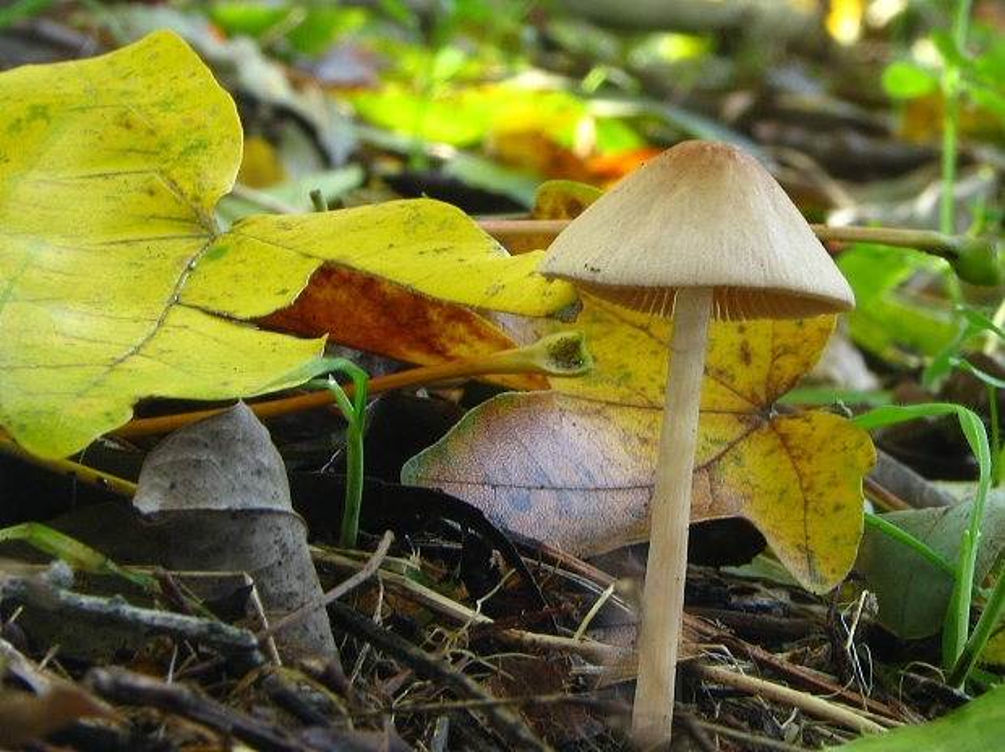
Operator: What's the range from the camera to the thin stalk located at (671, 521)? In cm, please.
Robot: around 20.2 centimeters
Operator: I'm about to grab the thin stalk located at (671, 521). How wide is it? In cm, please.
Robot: around 0.5 centimeters
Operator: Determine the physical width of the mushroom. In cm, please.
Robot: around 3.9 centimeters
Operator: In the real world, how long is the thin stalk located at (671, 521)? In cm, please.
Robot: around 5.9 centimeters
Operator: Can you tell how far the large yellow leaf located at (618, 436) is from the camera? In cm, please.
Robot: around 23.2 centimeters
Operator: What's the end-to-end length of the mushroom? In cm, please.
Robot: around 7.6 centimeters
